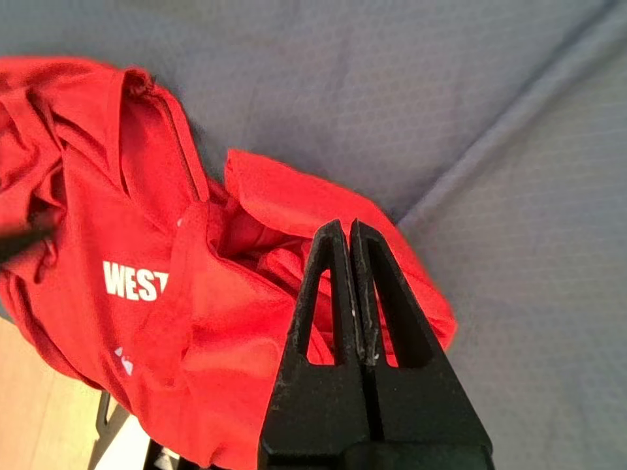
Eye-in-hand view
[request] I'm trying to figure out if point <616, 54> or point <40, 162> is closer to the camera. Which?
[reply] Point <616, 54>
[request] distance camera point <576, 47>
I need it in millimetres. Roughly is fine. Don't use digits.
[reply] Two hundred twenty-five millimetres
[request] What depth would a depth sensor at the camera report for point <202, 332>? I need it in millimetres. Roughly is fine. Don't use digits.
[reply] Two hundred forty-eight millimetres
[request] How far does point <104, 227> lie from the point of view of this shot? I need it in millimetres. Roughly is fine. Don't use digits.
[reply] Two hundred ninety-seven millimetres
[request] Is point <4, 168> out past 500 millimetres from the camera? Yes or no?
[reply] No
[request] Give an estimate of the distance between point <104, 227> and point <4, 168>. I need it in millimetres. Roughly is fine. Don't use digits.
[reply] Seventy-eight millimetres
